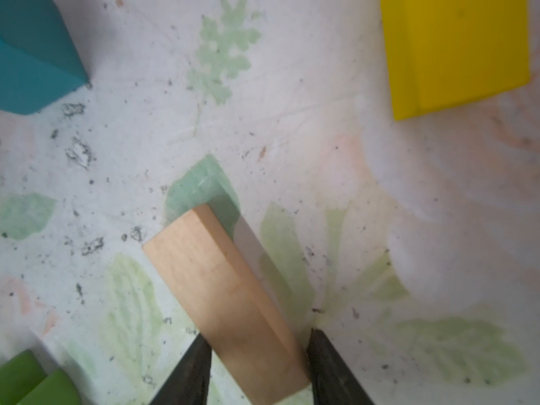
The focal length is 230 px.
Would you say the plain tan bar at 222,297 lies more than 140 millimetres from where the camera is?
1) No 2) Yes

1)

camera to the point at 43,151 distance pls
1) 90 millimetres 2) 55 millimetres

1)

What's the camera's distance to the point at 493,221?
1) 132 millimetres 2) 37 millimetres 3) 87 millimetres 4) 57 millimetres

3)

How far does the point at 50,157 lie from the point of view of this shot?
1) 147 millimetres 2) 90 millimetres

2)

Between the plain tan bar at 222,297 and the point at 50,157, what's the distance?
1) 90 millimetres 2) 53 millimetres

1)

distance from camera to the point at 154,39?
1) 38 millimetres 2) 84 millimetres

2)

